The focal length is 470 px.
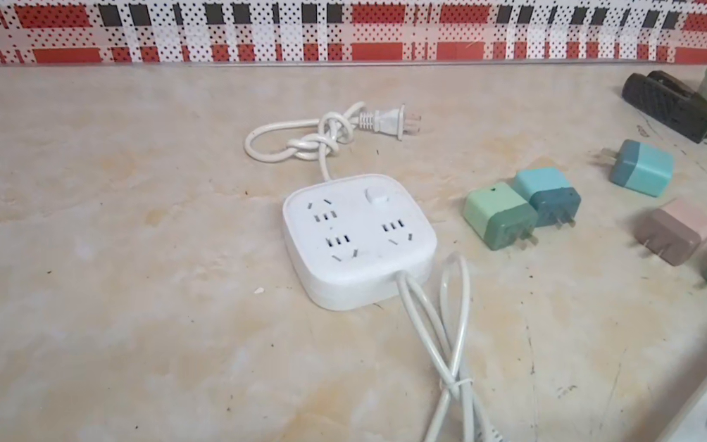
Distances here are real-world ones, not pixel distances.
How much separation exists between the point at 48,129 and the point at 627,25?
0.720m

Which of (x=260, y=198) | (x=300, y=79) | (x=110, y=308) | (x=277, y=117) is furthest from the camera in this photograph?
(x=300, y=79)

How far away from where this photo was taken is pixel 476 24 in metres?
0.646

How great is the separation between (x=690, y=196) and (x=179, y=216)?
1.499ft

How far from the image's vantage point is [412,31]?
2.092ft

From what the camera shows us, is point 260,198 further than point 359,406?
Yes

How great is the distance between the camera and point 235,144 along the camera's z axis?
1.501ft

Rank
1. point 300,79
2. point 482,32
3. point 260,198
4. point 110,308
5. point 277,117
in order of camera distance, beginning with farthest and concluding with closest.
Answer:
point 482,32
point 300,79
point 277,117
point 260,198
point 110,308

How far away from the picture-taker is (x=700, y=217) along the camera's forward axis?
1.209ft

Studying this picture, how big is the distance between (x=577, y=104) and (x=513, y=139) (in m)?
0.121

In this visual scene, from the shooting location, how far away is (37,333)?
30.5 centimetres

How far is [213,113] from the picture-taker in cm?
49.6

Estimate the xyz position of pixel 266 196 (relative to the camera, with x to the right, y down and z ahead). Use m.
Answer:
(-0.070, -0.018, 0.406)

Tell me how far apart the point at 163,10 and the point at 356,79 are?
232mm

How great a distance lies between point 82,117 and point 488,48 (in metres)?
0.497

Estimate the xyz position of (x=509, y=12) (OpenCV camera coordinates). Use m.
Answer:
(0.211, -0.258, 0.641)

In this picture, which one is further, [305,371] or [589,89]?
[589,89]

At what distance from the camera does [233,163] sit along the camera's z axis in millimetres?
436

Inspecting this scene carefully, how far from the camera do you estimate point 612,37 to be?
67.6cm

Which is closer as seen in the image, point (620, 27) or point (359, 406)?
point (359, 406)

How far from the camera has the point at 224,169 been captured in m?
0.431

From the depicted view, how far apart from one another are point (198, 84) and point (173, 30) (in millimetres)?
104

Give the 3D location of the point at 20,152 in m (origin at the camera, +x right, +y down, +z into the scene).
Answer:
(-0.284, -0.053, 0.437)
